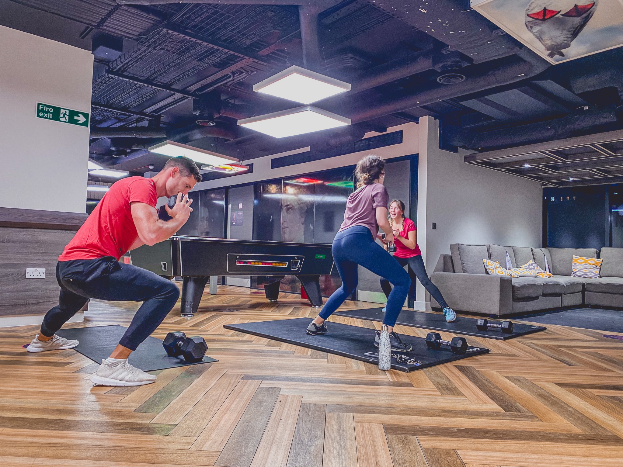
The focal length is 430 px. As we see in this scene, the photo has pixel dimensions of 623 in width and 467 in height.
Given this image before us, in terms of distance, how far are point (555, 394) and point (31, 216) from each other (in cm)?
434

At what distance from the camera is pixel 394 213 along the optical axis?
5.12 m

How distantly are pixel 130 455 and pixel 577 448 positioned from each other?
159 cm

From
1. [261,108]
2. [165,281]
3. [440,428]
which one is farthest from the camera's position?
[261,108]

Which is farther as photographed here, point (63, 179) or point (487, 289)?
point (487, 289)

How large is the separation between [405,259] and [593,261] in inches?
172

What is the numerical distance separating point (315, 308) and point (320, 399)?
149 inches

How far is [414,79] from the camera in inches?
205

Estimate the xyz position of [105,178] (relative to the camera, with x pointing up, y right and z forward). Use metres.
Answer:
(1.55, -5.79, 12.14)

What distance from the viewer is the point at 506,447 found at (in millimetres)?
1568

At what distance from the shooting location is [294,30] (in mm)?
4121

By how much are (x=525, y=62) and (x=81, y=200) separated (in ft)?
15.1

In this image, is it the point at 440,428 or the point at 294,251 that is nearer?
the point at 440,428

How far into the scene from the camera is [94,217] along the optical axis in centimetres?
232

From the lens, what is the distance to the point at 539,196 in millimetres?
8562

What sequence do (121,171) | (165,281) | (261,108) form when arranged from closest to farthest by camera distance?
(165,281)
(261,108)
(121,171)

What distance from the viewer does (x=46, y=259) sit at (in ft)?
13.5

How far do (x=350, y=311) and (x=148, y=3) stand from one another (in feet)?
12.9

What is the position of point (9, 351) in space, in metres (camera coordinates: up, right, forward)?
(-0.79, -2.02, 2.90)

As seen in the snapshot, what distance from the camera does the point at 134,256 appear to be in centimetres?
560

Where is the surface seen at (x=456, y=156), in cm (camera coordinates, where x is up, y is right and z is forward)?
(119, 223, 668)

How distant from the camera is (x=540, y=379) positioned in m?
2.56

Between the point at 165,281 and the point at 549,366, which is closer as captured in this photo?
the point at 165,281
